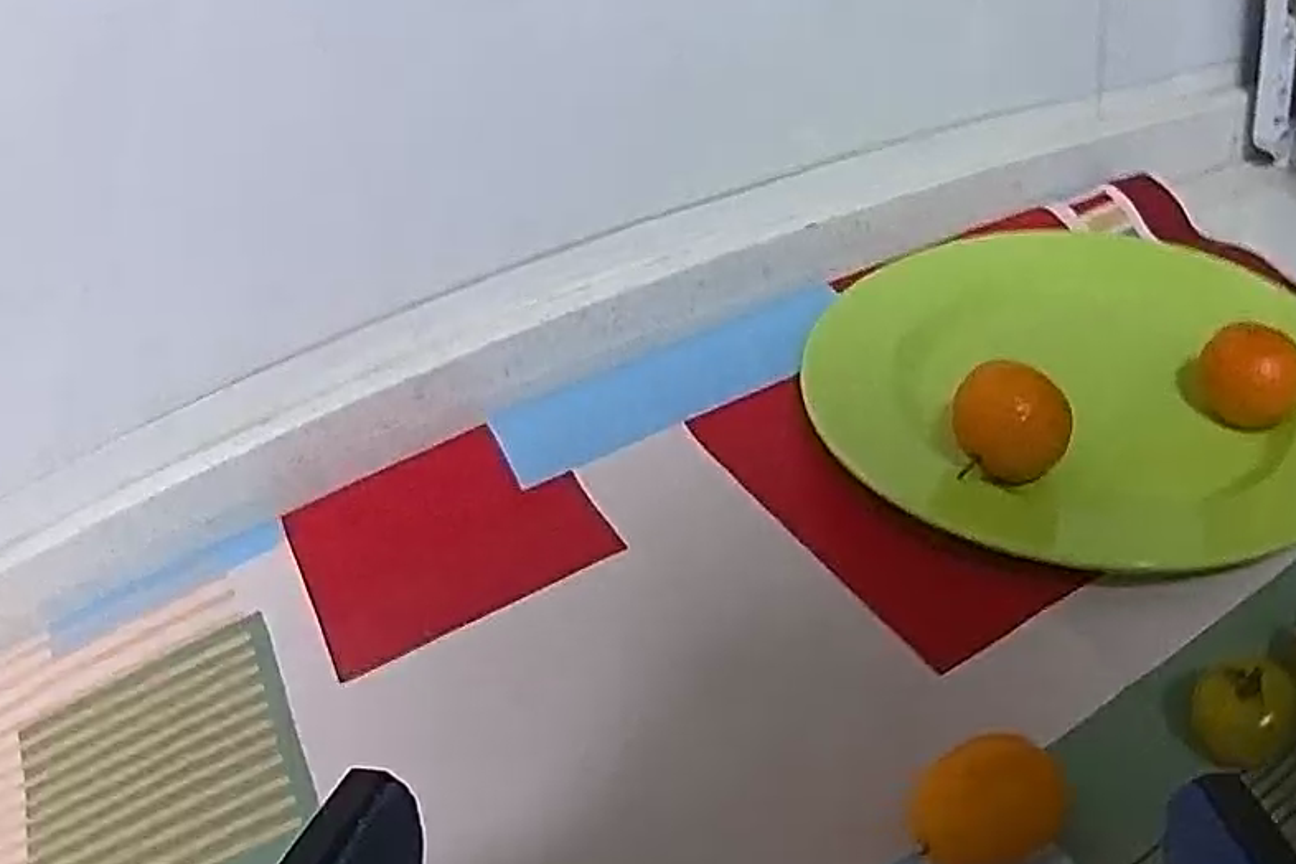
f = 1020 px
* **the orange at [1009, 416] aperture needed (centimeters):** 4
